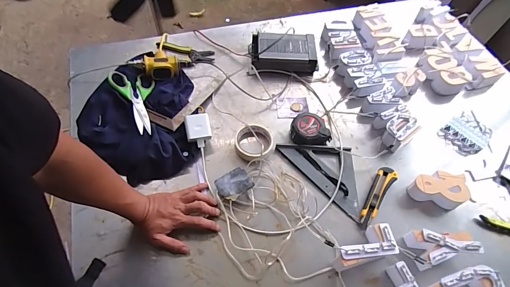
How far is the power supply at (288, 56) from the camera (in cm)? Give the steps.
Opposite edges: (250, 52), (317, 55)
Actual span: about 18.6 cm
Span in pixels = sqrt((317 - 250)^2 + (55 - 52)^2) = 67 px
Focal length: about 310 px
Distance = focal length * actual span / span in pixels = 310 * 18.6 / 67 = 86.1 cm
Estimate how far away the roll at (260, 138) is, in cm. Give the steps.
Opposite edges: (234, 144), (274, 144)
Actual span: about 9.3 cm
Span in pixels = 274 - 234 = 40 px
Distance = focal length * actual span / span in pixels = 310 * 9.3 / 40 = 72.1 cm
